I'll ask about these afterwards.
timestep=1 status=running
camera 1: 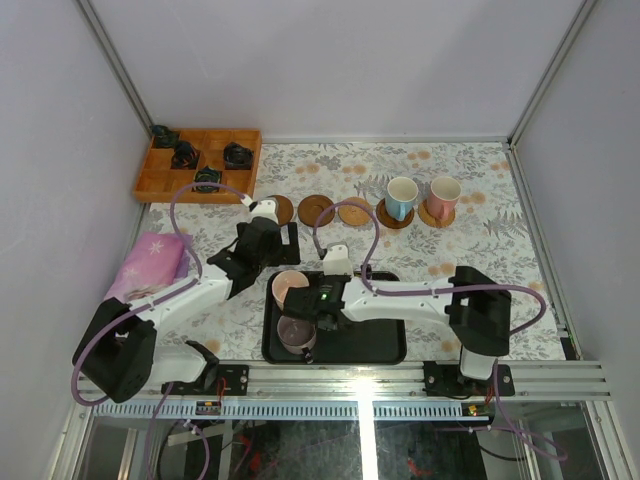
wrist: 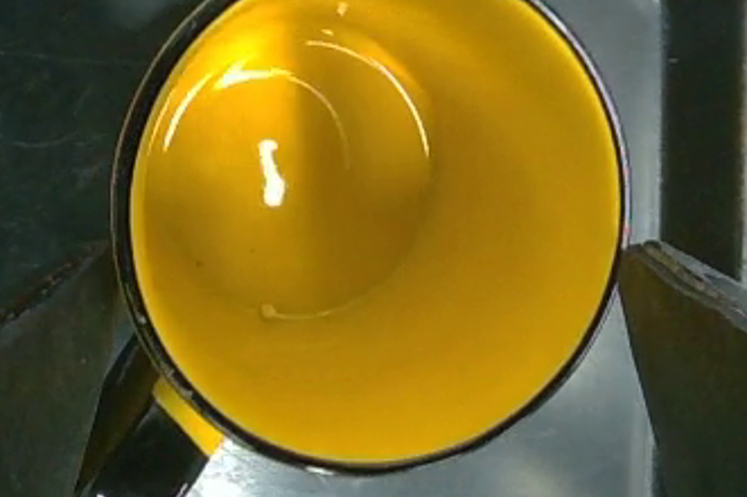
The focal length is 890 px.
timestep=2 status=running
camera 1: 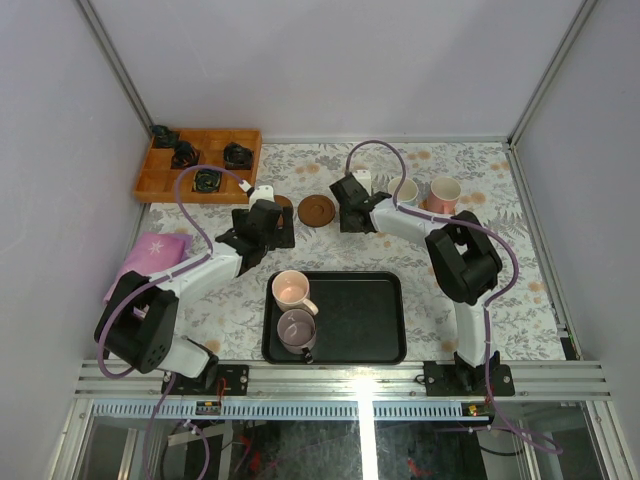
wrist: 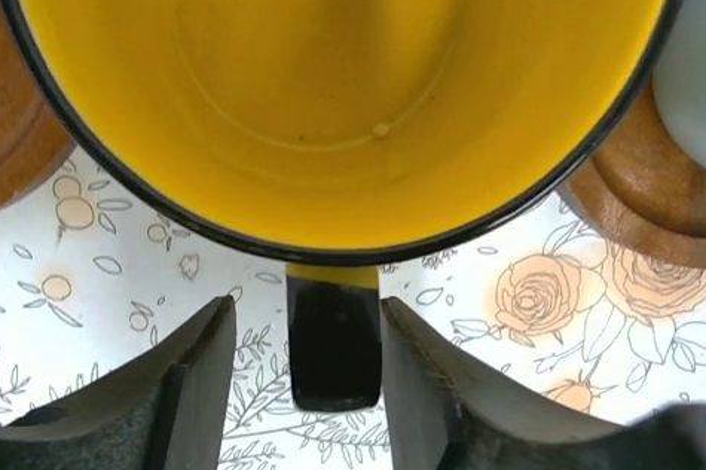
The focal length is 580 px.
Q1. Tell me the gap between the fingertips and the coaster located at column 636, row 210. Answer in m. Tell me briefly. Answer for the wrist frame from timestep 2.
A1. The coaster located at column 636, row 210 is 0.099 m away.

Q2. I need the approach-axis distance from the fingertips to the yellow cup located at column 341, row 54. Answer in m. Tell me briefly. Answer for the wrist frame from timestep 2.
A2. I'd say 0.055 m.

